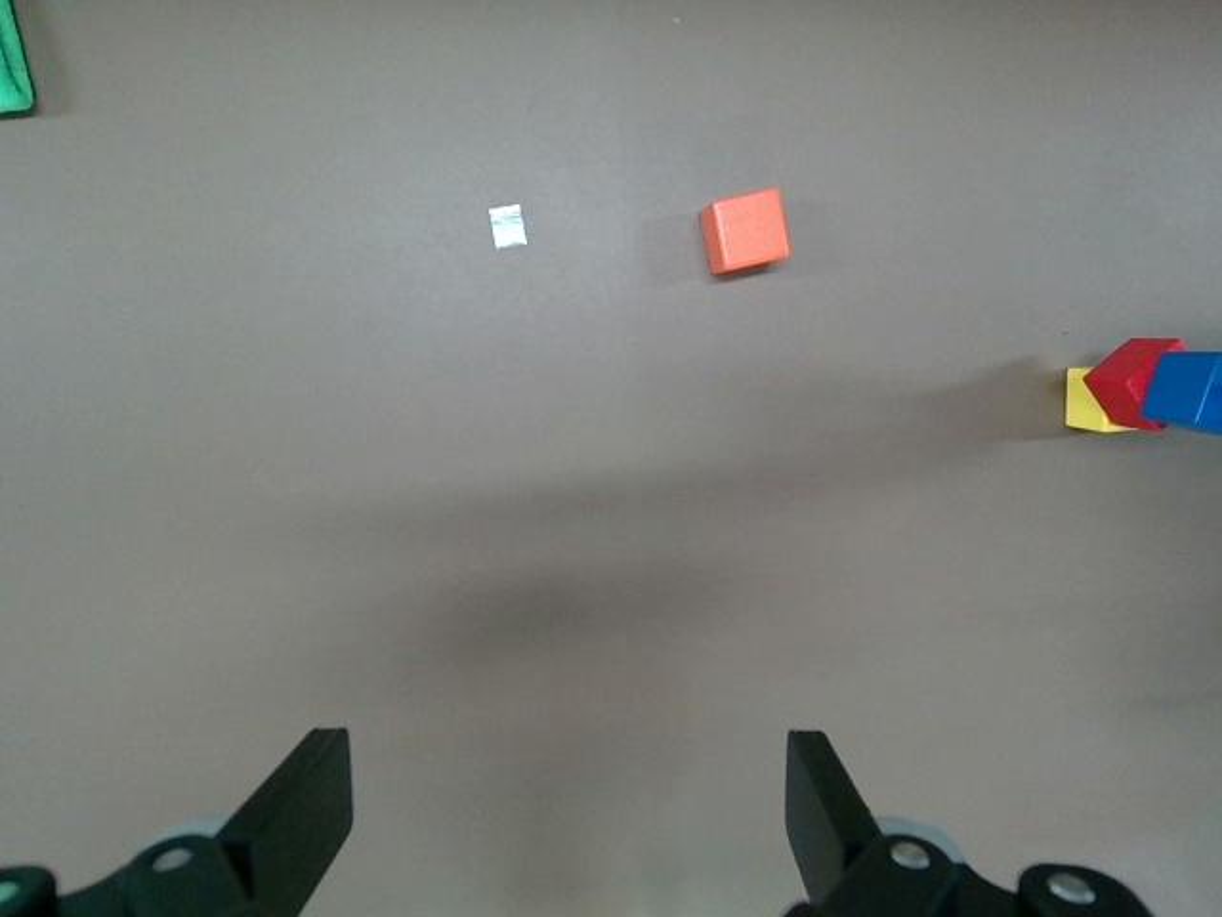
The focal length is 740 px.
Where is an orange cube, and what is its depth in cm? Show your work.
Position in the image: (745, 224)
Edges: (705, 239), (784, 222)
Size in the image = √((784 - 705)² + (239 - 222)²) = 81 px
Real size ≈ 5.7 cm
Distance = focal length · real size / size in the image = 740 · 5.7 / 81 = 52.1 cm
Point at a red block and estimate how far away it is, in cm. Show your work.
Position in the image: (1121, 377)
Edges: (1119, 422), (1141, 339)
Size in the image = √((1141 - 1119)² + (422 - 339)²) = 86 px
Real size ≈ 6.6 cm
Distance = focal length · real size / size in the image = 740 · 6.6 / 86 = 56.8 cm
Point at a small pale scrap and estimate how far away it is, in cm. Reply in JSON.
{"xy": [506, 218], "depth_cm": 56.4}
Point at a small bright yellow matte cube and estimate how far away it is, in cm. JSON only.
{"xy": [1083, 411], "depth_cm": 61.1}
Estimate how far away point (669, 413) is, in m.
0.600
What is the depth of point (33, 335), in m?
0.550
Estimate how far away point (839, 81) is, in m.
0.565
